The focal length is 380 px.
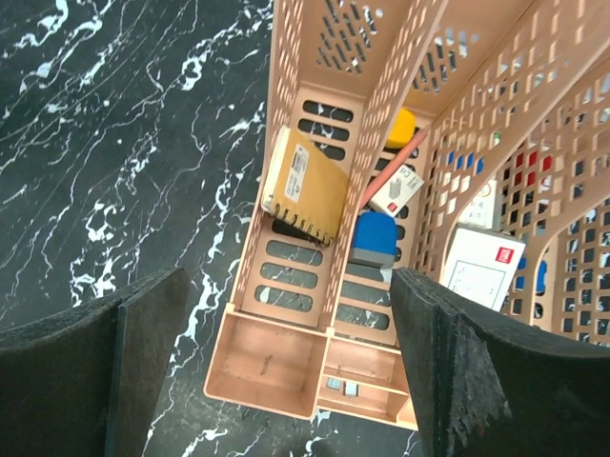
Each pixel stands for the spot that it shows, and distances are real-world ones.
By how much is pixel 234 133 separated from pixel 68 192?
18.3 centimetres

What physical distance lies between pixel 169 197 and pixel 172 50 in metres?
0.18

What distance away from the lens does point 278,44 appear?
0.22 m

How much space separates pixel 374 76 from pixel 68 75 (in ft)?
1.10

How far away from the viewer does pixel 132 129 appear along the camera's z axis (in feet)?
1.33

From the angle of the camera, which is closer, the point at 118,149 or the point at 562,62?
the point at 562,62

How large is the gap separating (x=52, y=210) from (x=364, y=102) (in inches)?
13.79

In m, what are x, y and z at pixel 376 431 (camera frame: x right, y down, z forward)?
(0.068, 0.193, 0.359)

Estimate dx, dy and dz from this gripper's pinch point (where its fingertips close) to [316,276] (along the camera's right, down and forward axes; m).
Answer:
(0.019, 0.029, 0.232)

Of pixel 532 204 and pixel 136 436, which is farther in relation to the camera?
pixel 532 204

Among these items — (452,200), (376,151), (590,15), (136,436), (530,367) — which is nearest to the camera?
(530,367)

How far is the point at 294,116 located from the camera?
41.6 centimetres

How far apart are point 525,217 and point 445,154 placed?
0.315ft

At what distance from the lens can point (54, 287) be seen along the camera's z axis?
364 millimetres

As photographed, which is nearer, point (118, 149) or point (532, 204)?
point (532, 204)

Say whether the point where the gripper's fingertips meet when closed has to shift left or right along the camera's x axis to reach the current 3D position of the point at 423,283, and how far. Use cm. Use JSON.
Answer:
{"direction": "right", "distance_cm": 4.6}

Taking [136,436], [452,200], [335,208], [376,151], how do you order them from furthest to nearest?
[335,208]
[452,200]
[376,151]
[136,436]

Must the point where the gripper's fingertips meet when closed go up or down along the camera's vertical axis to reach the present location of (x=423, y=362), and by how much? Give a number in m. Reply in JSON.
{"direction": "down", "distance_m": 0.022}

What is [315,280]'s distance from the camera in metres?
0.38

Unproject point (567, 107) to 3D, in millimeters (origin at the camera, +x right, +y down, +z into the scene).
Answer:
(227, -109, 322)

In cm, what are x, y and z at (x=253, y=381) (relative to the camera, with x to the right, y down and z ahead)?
(-5.0, 14.3, 35.7)

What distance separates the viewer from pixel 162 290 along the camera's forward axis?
125mm

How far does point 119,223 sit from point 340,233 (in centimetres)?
22.6

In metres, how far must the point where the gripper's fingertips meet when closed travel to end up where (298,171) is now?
0.20

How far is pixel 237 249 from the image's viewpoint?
0.39 metres

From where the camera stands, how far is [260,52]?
43.6cm

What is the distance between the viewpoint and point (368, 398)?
35.1cm
